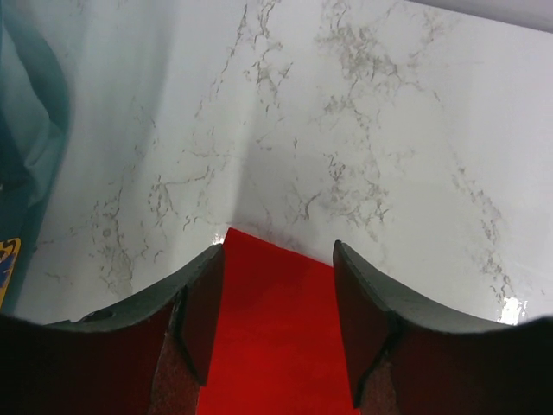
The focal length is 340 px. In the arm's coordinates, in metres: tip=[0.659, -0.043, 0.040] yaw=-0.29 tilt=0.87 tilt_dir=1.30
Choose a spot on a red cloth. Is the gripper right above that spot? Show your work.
Red cloth: pixel (279, 360)
Going straight down, the gripper lands at: (278, 246)
Error right in the image ≈ 0.001 m
Error up in the image ≈ -0.058 m
Image right, in the arm's axes = (cos(yaw), sin(yaw)) = (cos(-0.29), sin(-0.29)) = (0.958, -0.286)
Image up, in the arm's axes = (-sin(yaw), cos(yaw)) = (0.286, 0.958)
Move = error right × image right + error up × image up = 0.001 × (0.958, -0.286) + (-0.058) × (0.286, 0.958) = (-0.016, -0.056) m
Goal = tip + move = (0.659, -0.043) + (-0.016, -0.056) = (0.643, -0.099) m
Distance to move = √((-0.016)² + (-0.056)²) = 0.058 m
Lined up (within 0.02 m)? 0.058 ≥ 0.02, so no
